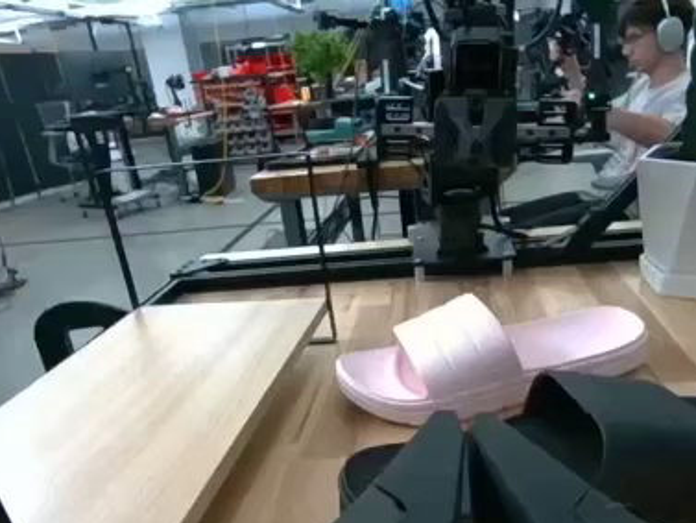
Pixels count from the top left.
1. Should I tell a person facing the camera to turn to their left from the pink strap at (460, 359) to find the wide black strap at (658, 464)?
yes
2. After a pan to centre the pink strap at (460, 359) that stops halfway, on which side of centre does the pink strap at (460, 359) remain, right or left?
right
3. Suppose the gripper picks items starting from the bottom of the frame and working up. Which of the wide black strap at (658, 464) or the pink strap at (460, 359) does it pick second?
the pink strap
